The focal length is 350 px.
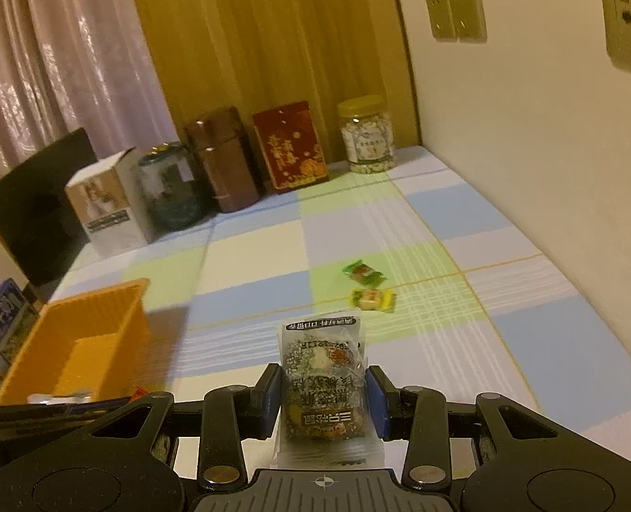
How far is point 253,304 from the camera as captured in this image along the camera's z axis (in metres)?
0.433

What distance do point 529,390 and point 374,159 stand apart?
1.666 feet

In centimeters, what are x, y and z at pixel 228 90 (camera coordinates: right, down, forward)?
(-17.6, -33.9, 64.4)

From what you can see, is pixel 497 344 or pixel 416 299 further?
pixel 416 299

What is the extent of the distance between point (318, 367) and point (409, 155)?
0.655 metres

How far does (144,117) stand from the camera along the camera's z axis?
1404 millimetres

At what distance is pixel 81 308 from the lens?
1.431 feet

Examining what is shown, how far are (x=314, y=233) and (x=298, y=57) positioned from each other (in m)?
0.380

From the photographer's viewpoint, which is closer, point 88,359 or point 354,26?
point 88,359

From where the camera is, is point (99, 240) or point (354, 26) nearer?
point (354, 26)

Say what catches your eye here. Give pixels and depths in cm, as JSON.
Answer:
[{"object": "yellow-wrapped candy", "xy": [373, 299], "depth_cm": 37.3}, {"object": "green-wrapped candy", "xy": [362, 271], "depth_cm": 41.3}]

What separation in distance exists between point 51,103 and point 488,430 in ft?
6.283

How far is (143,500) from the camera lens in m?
0.043

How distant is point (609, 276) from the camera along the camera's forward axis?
0.849 feet

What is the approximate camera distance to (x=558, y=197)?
1.073 feet

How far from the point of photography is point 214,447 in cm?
6.3

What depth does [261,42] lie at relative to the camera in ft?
1.969

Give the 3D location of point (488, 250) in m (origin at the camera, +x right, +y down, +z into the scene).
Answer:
(0.217, -0.010, 0.406)
